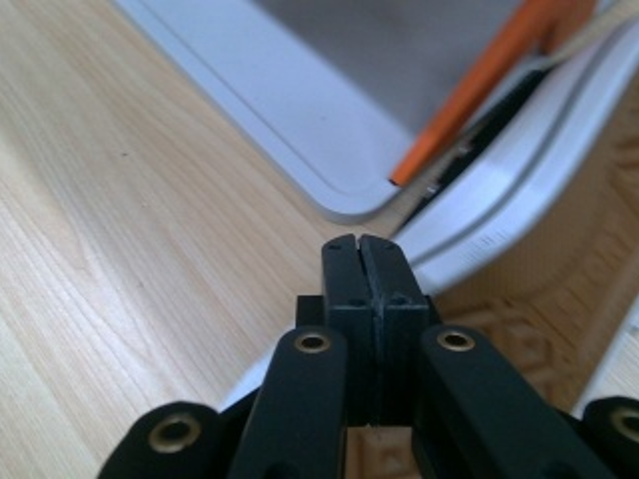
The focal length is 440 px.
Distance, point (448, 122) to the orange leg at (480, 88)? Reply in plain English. The estimated distance from the orange leg at (480, 88) to point (448, 122) is 1.6 cm.
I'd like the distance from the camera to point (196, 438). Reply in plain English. Looking through the camera, point (196, 438) is about 5.5 cm away.
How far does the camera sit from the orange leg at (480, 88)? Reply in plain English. The range from the camera to the orange leg at (480, 88) is 16.0 cm.
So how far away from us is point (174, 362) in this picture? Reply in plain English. The camera sees point (174, 362) at a depth of 18.3 cm.
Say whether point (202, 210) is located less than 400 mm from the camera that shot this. Yes
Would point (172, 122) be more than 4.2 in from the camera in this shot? Yes
